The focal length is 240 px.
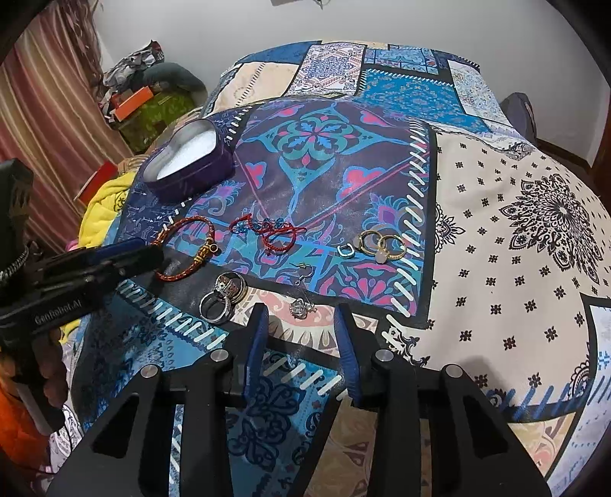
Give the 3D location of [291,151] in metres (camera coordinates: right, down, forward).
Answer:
(-0.005, -0.088, 0.192)

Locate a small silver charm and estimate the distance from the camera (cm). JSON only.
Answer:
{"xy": [301, 307], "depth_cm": 13.3}

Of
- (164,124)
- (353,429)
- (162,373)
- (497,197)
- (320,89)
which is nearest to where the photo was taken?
(162,373)

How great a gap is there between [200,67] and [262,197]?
1.726 meters

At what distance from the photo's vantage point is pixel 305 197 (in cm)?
17.7

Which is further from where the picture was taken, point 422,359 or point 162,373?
point 422,359

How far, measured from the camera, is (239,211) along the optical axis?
18.5 centimetres

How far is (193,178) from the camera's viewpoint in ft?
0.653

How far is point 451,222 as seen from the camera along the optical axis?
0.465 feet

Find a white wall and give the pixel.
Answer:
[237,30]

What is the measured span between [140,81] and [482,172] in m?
1.771

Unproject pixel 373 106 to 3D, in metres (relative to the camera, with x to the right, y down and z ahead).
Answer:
(0.087, -0.169, 0.223)

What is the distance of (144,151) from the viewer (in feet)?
4.566

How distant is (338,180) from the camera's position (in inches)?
6.77

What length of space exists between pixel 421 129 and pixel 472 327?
17.0 cm

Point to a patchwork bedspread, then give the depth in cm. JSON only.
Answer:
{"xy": [496, 237], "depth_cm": 11.5}

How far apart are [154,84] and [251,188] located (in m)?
1.628

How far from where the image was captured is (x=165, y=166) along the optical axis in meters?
0.222

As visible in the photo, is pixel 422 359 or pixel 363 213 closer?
pixel 422 359

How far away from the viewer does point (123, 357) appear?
0.123m
